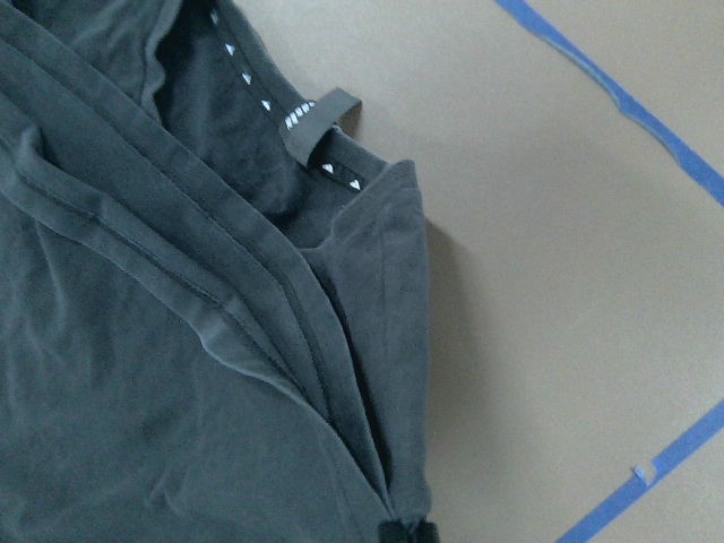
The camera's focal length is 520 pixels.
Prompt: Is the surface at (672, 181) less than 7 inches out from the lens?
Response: no

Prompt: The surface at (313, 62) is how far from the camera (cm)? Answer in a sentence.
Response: From where the picture was taken, the surface at (313, 62) is about 30.0 centimetres away.

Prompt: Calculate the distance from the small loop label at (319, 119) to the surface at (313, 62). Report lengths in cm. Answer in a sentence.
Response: The small loop label at (319, 119) and the surface at (313, 62) are 4.2 centimetres apart.

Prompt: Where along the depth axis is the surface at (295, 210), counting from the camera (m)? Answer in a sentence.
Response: In camera coordinates, the surface at (295, 210) has a depth of 0.291 metres.

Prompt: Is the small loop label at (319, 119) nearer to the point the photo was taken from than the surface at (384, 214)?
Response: no

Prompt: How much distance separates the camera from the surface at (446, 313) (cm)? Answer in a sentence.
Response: From the lens, the surface at (446, 313) is about 28.7 centimetres away.

